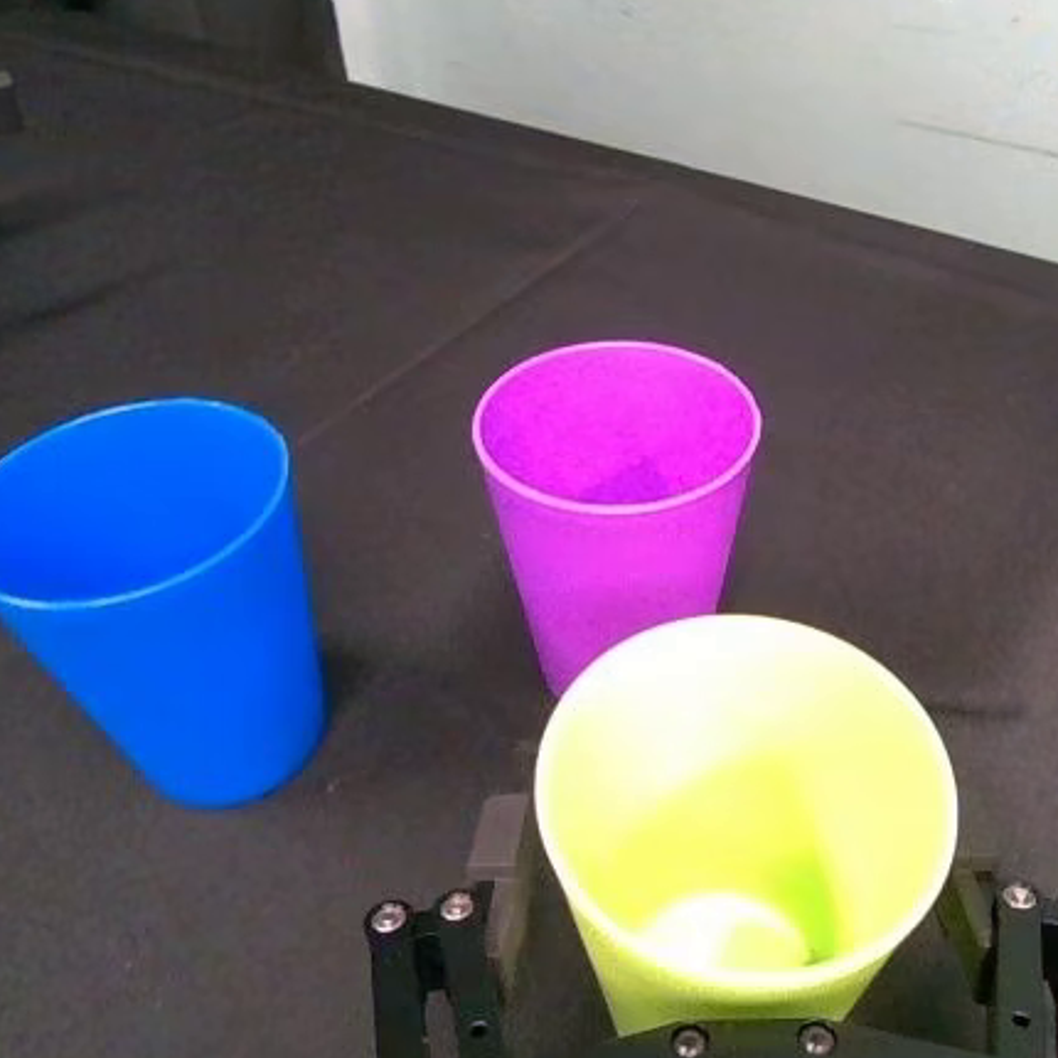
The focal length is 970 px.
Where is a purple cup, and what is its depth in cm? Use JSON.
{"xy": [616, 446], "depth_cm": 25.7}
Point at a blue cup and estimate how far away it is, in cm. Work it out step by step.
Pixel: (129, 542)
Opposite edges: (49, 432), (324, 723)
Span in the image = √((324 − 49)² + (723 − 432)²) = 400 px
Physical span ≈ 9.1 cm
Depth = focal length × physical span ÷ span in the image = 970 × 9.1 ÷ 400 = 22.1 cm
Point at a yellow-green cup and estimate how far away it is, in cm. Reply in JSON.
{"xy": [746, 791], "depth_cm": 17.9}
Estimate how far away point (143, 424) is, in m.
0.217
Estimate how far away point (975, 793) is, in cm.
24.0
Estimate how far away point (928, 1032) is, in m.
0.195
